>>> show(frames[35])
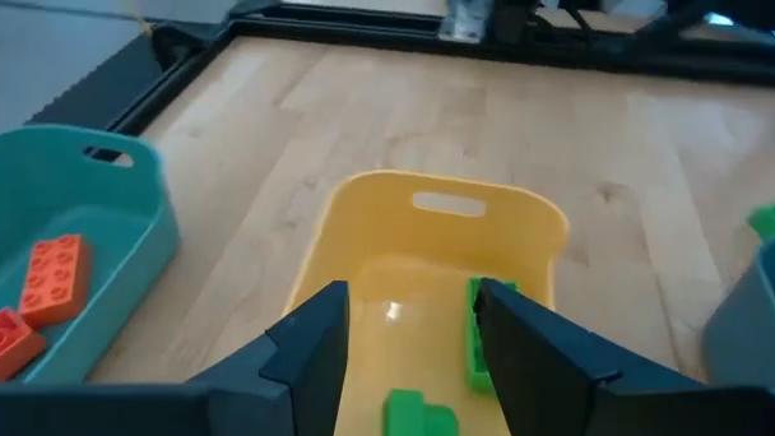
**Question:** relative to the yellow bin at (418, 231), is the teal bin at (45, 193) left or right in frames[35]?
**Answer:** left

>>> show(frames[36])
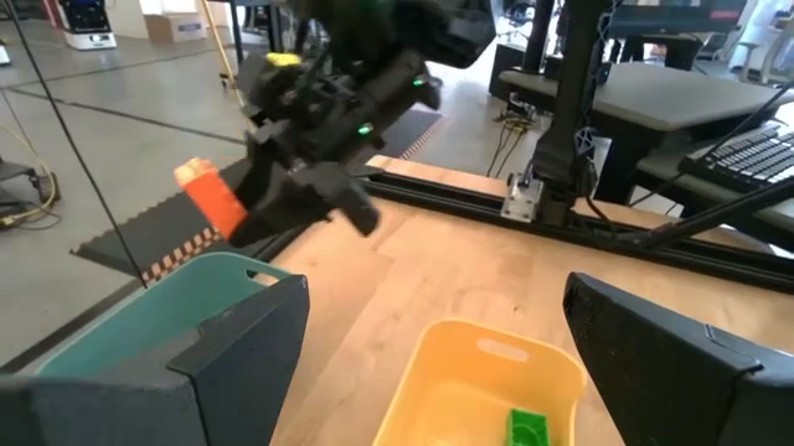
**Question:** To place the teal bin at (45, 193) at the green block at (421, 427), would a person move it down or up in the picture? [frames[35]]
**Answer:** down

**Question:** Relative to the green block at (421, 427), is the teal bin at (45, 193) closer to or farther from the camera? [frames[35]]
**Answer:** farther

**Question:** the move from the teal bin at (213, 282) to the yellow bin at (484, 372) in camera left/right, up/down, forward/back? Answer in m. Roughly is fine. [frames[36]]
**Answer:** right: 0.29 m / down: 0.08 m / back: 0.06 m

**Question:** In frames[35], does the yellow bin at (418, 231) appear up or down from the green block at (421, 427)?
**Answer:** up

